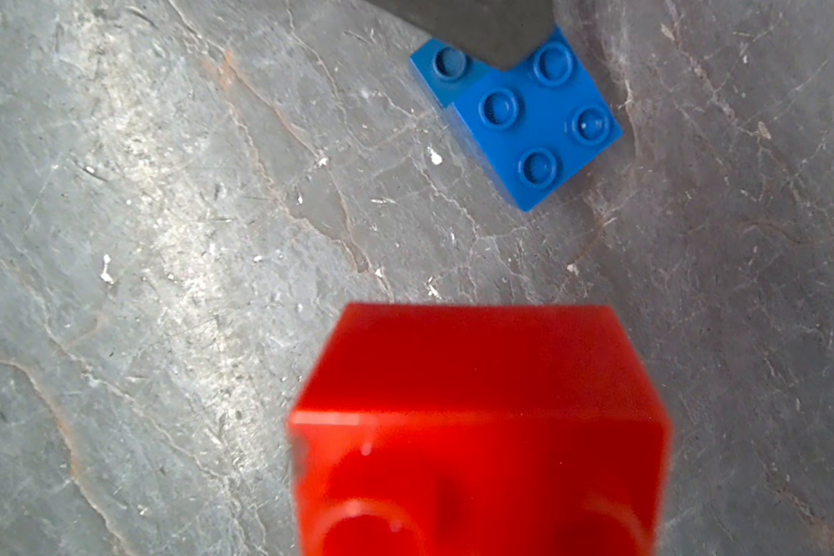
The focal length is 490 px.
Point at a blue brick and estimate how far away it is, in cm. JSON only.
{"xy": [535, 115], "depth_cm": 12.7}
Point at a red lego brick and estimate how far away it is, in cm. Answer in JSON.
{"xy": [525, 525], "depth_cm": 5.4}
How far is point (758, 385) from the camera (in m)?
0.180
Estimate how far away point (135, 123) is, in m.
0.142
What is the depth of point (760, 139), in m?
0.168
